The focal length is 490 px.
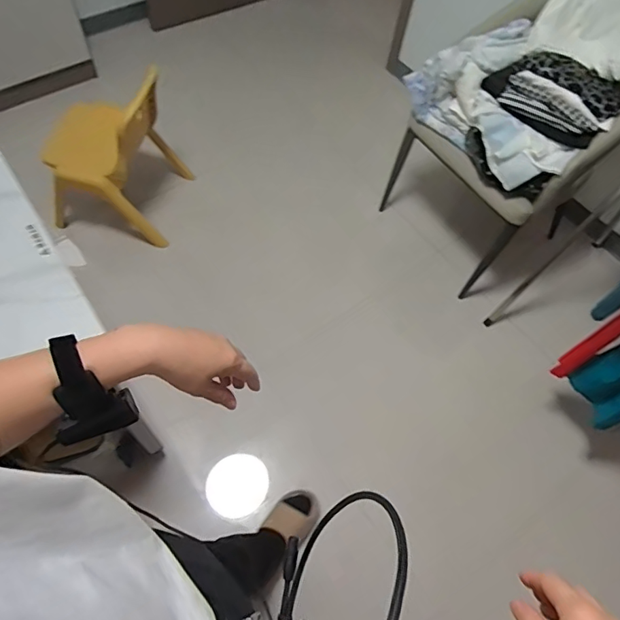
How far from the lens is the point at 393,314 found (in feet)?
5.692

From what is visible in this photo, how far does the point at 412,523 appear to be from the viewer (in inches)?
65.14

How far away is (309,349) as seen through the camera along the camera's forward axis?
1747mm

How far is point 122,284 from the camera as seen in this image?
81.68 inches

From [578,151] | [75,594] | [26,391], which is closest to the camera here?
[75,594]

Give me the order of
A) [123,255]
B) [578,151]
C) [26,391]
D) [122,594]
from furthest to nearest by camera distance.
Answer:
[123,255], [578,151], [26,391], [122,594]

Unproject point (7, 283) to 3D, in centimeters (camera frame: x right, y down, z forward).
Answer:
(-52.5, -4.6, 83.8)

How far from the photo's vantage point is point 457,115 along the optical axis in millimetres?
1451

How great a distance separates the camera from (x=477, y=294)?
173.2 centimetres

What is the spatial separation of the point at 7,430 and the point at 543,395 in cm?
158.0

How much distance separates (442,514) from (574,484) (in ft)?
1.356

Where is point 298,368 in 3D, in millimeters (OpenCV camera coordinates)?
(-43, 210, 1757)

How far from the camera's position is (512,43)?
1433 millimetres

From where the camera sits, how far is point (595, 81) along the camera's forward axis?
1.322 m

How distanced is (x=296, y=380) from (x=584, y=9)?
4.728ft

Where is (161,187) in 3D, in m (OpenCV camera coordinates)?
(-0.600, -0.495, 1.951)

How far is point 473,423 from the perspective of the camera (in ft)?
5.567

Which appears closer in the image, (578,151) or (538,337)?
(578,151)

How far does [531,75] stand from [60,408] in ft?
4.559

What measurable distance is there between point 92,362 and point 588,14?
1.668m

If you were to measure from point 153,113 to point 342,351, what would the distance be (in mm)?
1082

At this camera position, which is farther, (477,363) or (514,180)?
(477,363)

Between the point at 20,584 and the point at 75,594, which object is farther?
the point at 75,594
